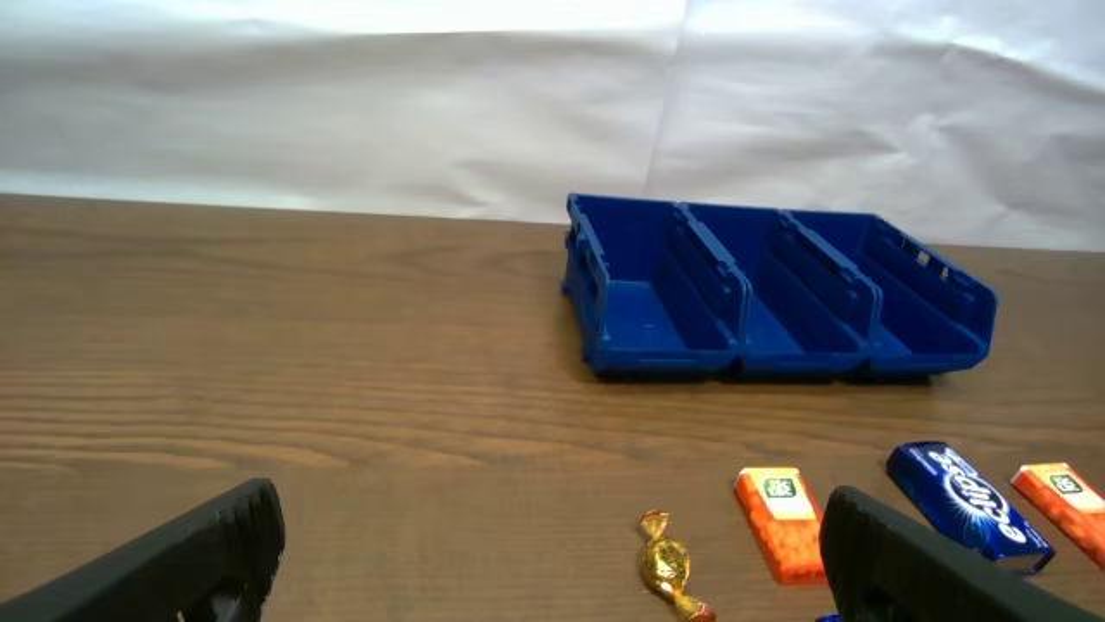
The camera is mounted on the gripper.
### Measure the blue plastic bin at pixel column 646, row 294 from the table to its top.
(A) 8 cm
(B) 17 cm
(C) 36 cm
(A) 8 cm

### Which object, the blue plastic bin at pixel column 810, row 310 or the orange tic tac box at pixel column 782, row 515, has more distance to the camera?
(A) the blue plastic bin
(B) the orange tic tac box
(A) the blue plastic bin

